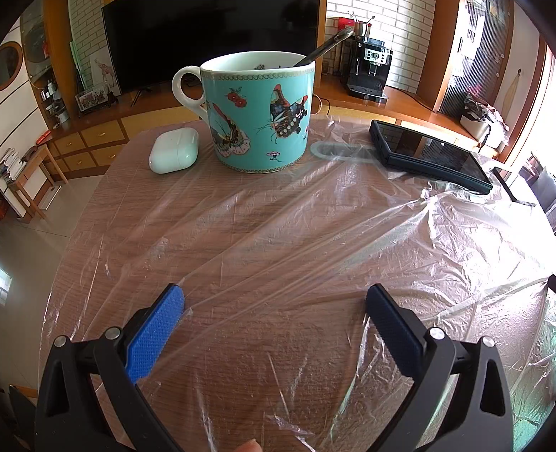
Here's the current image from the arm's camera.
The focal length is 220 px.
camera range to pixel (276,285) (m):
0.116
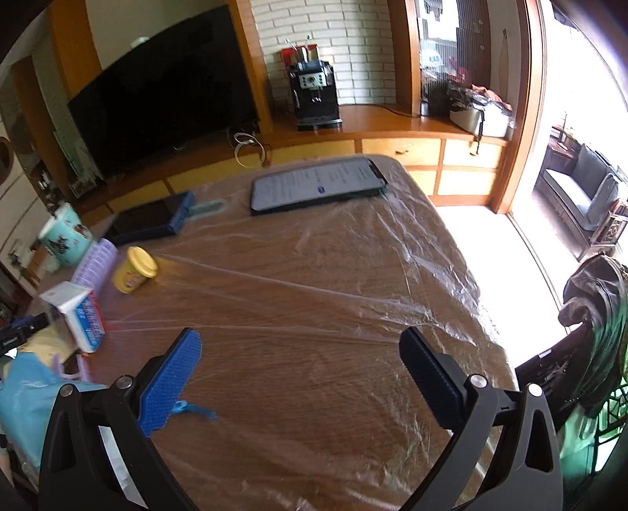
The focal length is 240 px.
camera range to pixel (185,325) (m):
0.165
